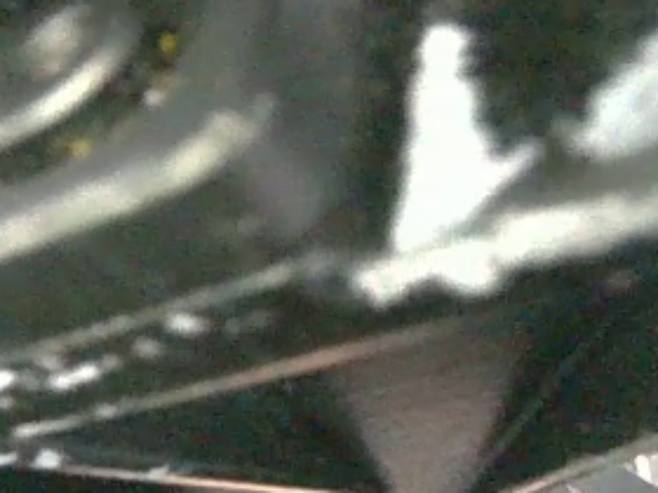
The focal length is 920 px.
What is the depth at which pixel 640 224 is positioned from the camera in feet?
0.10

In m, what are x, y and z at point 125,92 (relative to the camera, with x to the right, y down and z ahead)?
(-0.008, -0.006, 0.036)

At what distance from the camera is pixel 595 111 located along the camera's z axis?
3.2 centimetres

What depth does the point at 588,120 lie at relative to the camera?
0.03 m

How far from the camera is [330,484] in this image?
74 mm

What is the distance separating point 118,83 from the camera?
3.7 cm

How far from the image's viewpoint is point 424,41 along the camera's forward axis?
0.04m

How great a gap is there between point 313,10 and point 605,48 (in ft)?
0.04

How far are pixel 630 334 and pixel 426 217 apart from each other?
0.03 m

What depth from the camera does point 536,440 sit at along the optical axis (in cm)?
6.8

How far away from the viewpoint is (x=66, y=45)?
0.131ft

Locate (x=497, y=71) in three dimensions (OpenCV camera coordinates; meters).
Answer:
(0.006, -0.006, 0.034)

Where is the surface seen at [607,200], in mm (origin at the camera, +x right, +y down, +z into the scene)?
(9, -2, 31)

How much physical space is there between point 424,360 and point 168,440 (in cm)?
1.7

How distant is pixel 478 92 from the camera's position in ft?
0.11
